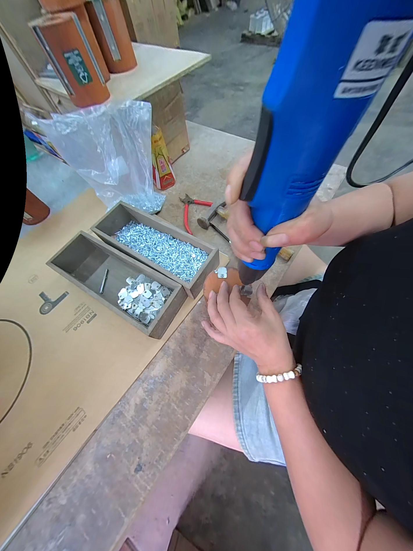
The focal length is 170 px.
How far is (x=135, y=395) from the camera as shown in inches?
12.25

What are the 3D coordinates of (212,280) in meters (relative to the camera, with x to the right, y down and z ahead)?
(0.009, 0.008, 0.287)

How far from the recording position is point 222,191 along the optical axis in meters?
0.514

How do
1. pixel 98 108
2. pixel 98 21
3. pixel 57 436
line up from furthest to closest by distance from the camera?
1. pixel 98 21
2. pixel 98 108
3. pixel 57 436

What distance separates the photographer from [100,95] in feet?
1.180

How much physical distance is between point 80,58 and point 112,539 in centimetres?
75.2

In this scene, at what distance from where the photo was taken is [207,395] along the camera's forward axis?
29.9 centimetres

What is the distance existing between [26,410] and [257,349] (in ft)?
1.340

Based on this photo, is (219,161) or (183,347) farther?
(219,161)

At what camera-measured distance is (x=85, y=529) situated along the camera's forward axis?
9.66 inches

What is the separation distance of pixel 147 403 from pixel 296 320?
0.305 meters

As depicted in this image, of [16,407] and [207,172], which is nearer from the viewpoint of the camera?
[16,407]

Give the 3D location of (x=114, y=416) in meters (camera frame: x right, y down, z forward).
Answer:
(-0.159, 0.243, 0.301)

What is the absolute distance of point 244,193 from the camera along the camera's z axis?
0.385 ft

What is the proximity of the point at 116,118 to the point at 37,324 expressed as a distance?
45.3cm

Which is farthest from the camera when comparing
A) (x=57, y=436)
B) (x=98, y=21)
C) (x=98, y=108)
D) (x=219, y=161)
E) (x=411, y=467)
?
(x=219, y=161)

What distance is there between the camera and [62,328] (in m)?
0.362

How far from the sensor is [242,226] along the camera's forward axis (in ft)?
0.459

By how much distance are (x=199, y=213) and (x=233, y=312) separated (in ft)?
1.125

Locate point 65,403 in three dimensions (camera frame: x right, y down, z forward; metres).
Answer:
(-0.243, 0.220, 0.300)

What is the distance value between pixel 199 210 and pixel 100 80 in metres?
0.318

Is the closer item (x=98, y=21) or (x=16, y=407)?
(x=16, y=407)

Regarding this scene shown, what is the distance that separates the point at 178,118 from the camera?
0.507m
